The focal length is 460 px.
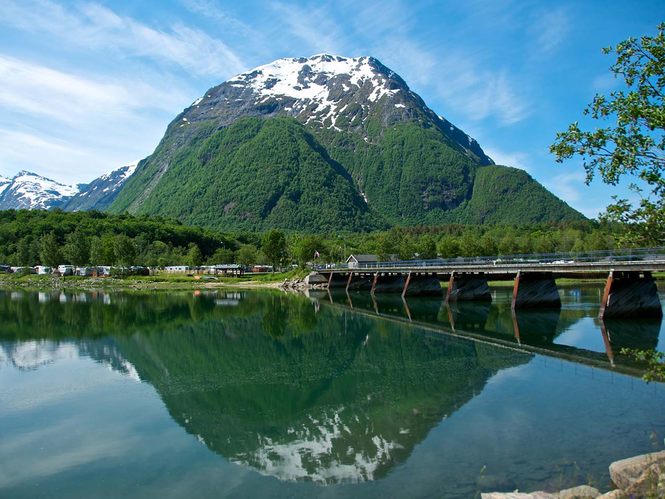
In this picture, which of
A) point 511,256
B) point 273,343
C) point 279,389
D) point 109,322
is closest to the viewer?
point 279,389

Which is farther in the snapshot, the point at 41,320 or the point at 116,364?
the point at 41,320

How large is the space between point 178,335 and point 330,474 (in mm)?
27673

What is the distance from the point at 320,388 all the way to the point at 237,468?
8460mm

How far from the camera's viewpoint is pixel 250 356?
28.5 metres

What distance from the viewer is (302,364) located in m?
26.2

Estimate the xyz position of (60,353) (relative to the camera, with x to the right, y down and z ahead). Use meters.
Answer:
(-17.68, 6.78, 29.23)

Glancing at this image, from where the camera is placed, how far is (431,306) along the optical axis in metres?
56.5

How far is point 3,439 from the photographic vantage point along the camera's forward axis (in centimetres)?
1489

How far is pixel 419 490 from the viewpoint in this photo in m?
11.1

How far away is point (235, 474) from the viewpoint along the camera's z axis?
1238 centimetres

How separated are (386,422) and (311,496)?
527 centimetres

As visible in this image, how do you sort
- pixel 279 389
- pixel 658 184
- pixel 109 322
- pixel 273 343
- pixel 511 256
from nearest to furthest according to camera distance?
1. pixel 658 184
2. pixel 279 389
3. pixel 273 343
4. pixel 109 322
5. pixel 511 256

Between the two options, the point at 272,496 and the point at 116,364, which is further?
the point at 116,364

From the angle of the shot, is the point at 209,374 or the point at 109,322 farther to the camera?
the point at 109,322

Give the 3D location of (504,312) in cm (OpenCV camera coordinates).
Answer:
(1800, 663, 4820)

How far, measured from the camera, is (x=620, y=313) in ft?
128

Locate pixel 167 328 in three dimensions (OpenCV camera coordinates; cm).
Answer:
(-1483, 709, 4065)

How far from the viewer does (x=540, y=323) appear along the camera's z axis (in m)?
40.0

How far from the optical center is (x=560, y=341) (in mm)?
30970

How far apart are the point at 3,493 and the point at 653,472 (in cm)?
1530

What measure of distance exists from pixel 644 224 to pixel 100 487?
14.5 metres

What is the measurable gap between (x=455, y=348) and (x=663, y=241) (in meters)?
20.5
